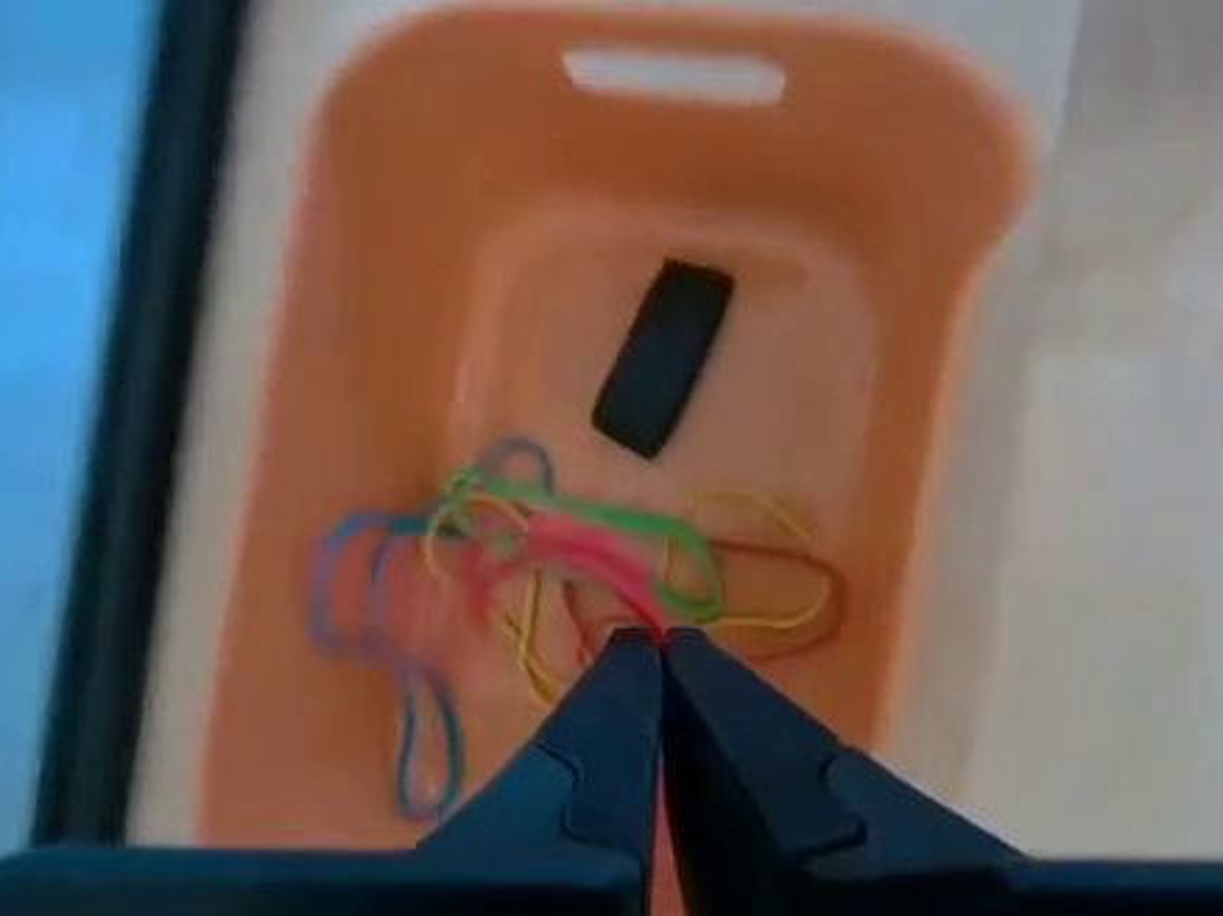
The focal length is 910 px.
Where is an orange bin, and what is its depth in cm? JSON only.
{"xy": [557, 143], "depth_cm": 22.6}
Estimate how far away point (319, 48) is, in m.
0.277
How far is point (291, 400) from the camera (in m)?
0.193
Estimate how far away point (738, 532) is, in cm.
23.9
